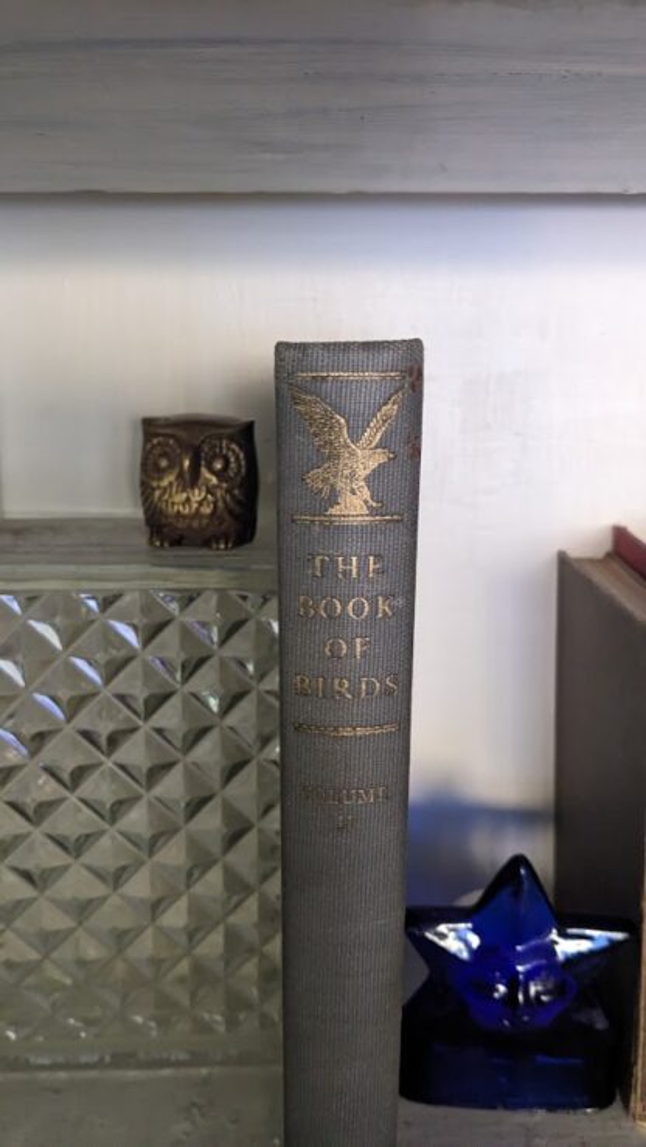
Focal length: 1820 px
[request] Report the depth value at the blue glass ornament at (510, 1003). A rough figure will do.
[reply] 0.45 m
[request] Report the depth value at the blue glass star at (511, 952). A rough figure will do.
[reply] 0.45 m
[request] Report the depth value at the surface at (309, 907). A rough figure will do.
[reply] 0.41 m
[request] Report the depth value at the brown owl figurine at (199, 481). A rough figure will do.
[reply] 0.46 m
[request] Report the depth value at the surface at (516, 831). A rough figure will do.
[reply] 0.53 m
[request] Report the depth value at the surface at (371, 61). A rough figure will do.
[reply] 0.40 m
